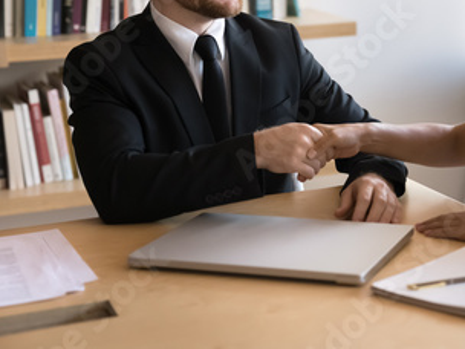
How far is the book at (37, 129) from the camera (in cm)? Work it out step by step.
Edges: (31, 88), (48, 182)
Actual span ≈ 28.9 cm
Span in pixels = √((48 - 31)² + (182 - 88)²) = 96 px
Focal length ≈ 920 px
Distance from the camera = focal length · actual span / span in pixels = 920 · 28.9 / 96 = 277.0 cm
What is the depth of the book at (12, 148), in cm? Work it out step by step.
Edges: (9, 107), (16, 190)
Actual span ≈ 24.8 cm
Span in pixels = √((16 - 9)² + (190 - 107)²) = 83 px
Distance from the camera = focal length · actual span / span in pixels = 920 · 24.8 / 83 = 274.9 cm
